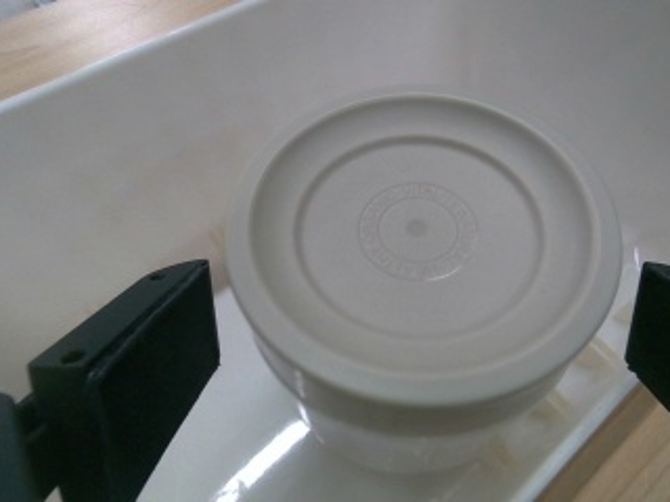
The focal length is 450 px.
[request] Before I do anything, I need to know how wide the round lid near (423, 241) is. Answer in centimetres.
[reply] 7.3
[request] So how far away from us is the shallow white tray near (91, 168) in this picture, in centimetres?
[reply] 13.1
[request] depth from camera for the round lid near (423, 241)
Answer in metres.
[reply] 0.093
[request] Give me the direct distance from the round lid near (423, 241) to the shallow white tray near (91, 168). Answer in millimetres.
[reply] 103
